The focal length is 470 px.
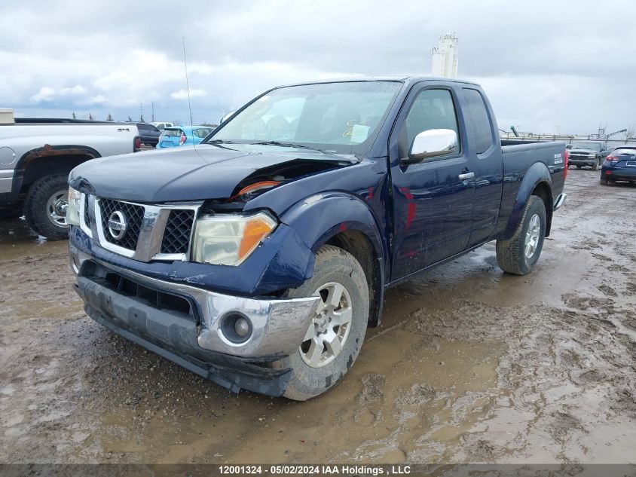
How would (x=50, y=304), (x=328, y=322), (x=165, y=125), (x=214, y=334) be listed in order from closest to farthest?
(x=214, y=334)
(x=328, y=322)
(x=50, y=304)
(x=165, y=125)

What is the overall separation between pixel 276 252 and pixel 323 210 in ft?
1.30

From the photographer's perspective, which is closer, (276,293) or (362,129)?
(276,293)

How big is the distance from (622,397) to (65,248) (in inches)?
230

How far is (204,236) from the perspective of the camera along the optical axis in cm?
221

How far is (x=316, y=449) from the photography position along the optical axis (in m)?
2.33

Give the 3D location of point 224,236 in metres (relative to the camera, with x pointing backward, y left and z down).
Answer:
(-2.19, 0.43, -0.01)

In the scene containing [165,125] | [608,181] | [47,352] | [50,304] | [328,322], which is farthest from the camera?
[165,125]

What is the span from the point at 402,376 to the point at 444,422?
50 centimetres

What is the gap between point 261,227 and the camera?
7.20 ft

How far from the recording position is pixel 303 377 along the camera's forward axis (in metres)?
2.53

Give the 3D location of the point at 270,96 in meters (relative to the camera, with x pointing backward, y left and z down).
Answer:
(-4.14, 0.41, -1.24)

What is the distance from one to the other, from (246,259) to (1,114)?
225 inches

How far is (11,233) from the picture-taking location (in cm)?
673

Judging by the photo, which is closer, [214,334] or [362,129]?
[214,334]

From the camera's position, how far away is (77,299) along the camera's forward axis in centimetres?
419

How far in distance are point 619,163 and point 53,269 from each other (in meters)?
16.2

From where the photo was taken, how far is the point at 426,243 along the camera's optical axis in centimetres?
341

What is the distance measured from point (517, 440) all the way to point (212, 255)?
181 cm

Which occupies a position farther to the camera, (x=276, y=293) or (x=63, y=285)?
(x=63, y=285)

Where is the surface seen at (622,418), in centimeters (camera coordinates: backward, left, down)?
(-265, -170, 100)

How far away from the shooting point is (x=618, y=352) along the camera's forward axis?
3440mm

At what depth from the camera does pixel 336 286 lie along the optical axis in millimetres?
2639
